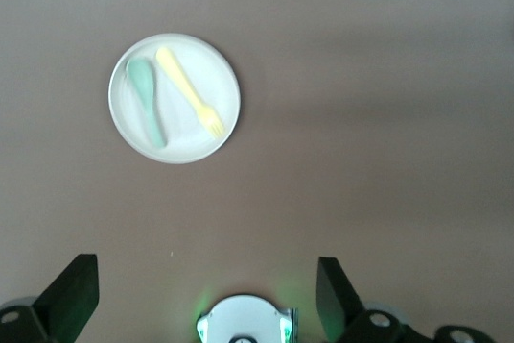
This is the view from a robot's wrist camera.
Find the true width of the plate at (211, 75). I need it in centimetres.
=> Close to 20.1 cm.
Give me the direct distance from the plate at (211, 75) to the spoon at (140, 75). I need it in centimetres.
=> 10.7 cm
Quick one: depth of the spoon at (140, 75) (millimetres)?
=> Its depth is about 561 mm.
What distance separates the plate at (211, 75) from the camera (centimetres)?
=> Somewhere near 56.3 cm.
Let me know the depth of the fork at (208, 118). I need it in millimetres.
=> I'd say 584 mm.
